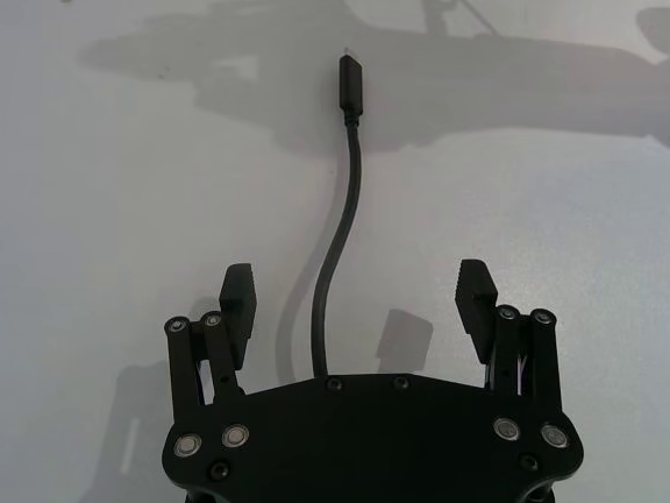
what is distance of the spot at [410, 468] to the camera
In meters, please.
0.095 meters
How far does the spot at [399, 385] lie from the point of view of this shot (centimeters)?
11.4 centimeters
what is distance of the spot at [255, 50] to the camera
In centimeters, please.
23.4 centimeters
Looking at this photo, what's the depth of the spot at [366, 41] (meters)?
0.247 meters
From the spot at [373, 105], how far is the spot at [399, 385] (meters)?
0.158 meters
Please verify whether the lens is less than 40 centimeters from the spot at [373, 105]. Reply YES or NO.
YES
